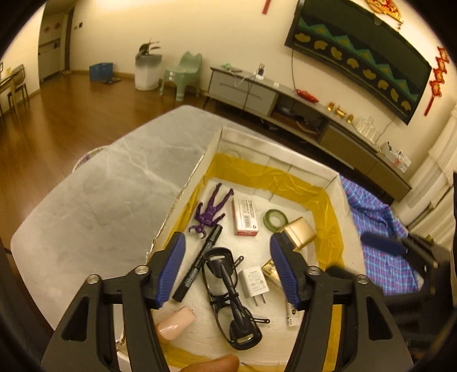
Was the camera aimed too far left to have the gold tin at pixel (300, 233) centred?

yes

For an observer way out past the white charger and the green tape roll, facing the camera, which would be the foreground object, the white charger or the green tape roll?

the green tape roll

In OpenGL-style texture coordinates with v = 0 at the bottom of the image, which has the greater v, the white charger or the green tape roll?

the green tape roll

With a gradient filter shading the lower part of the frame, which of the white charger or the green tape roll receives heavier shading?

the white charger

Which would a lidar pulse from the camera bounce back from sooner: the white charger or the green tape roll?

the white charger

